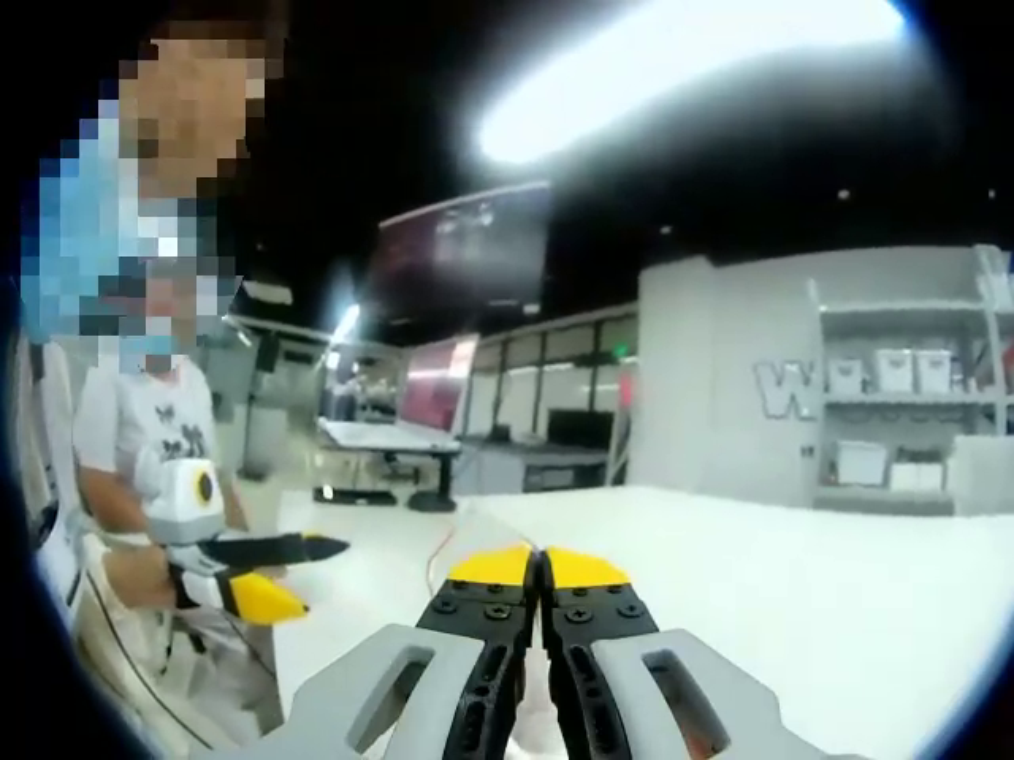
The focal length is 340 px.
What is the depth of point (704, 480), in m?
2.460
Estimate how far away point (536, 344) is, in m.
4.868
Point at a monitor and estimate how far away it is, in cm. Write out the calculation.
Location: (438, 371)
Edges: (424, 426), (446, 340)
Size in the image = sqrt((446 - 424)^2 + (426 - 340)^2) = 89 px
Physical size: about 22.8 cm
Depth = focal length * physical size / size in the image = 340 * 22.8 / 89 = 87.1 cm
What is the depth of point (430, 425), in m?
0.775
